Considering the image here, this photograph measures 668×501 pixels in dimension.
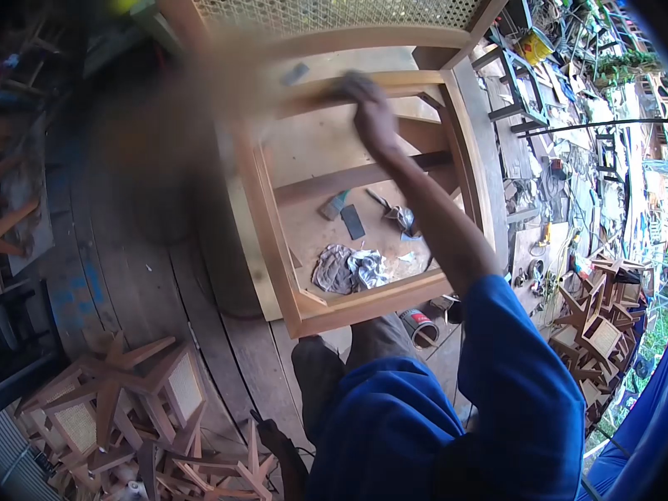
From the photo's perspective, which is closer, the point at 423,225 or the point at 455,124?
the point at 423,225

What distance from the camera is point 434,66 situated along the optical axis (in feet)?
1.375

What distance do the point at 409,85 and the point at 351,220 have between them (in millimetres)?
550

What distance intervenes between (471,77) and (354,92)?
5.233 ft

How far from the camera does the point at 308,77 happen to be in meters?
0.821

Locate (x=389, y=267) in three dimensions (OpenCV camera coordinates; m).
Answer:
(0.212, 0.064, 0.967)

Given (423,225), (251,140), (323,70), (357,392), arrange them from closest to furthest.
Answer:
(423,225), (251,140), (357,392), (323,70)

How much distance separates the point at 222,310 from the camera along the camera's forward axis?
1309 millimetres

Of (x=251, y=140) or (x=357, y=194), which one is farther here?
(x=357, y=194)

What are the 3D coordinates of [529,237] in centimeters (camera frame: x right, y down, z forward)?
(166.2, -11.6, 169.9)

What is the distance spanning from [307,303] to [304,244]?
1.458 feet

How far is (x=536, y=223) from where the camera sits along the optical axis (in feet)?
5.443

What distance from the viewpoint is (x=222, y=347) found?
4.473ft

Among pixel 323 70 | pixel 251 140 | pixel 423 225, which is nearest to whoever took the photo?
pixel 423 225

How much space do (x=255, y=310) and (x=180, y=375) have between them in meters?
0.618

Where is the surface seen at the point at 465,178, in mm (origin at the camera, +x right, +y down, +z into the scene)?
(279, -152, 476)

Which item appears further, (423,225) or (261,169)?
(261,169)

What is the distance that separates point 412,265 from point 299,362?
561 millimetres

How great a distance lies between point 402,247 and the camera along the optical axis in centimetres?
96.0

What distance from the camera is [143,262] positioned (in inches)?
48.79

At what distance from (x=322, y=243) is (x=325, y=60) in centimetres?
73.8

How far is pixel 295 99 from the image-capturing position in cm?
38.6

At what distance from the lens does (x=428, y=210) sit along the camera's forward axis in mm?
352
